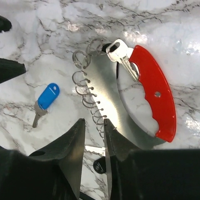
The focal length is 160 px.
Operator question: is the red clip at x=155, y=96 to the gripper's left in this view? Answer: nope
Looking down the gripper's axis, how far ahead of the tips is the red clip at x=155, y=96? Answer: 0.044 metres
